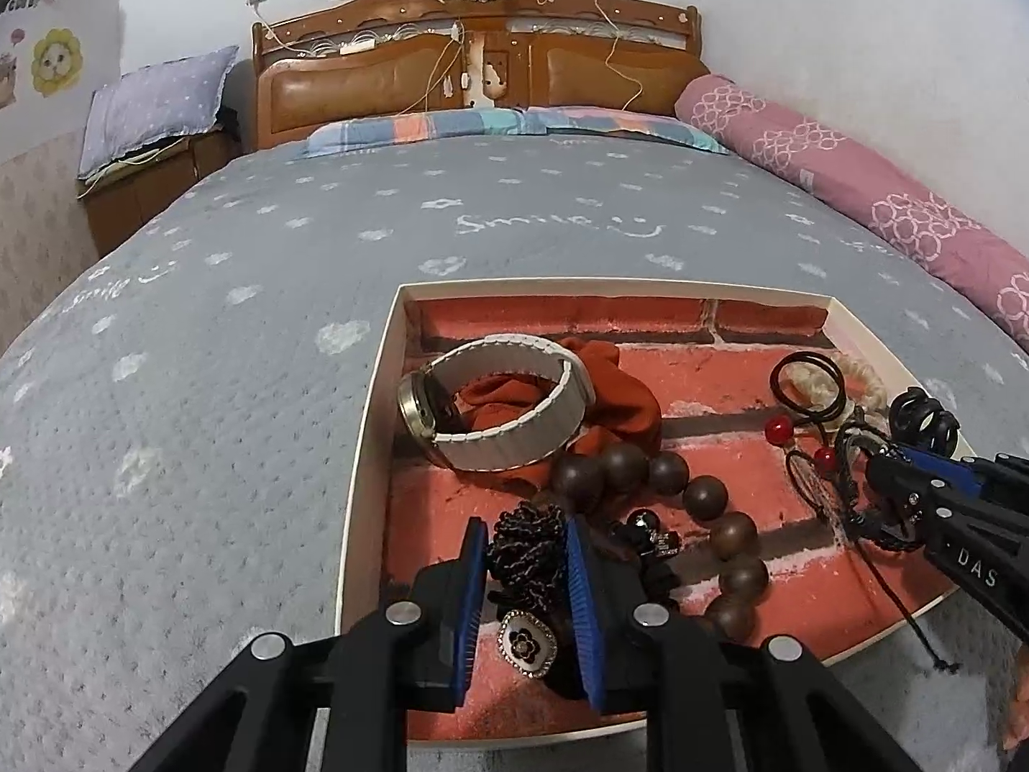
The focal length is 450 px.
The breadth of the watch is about 70 millimetres.
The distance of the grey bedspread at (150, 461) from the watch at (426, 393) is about 177 millimetres.
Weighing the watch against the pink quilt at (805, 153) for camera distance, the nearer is the watch.
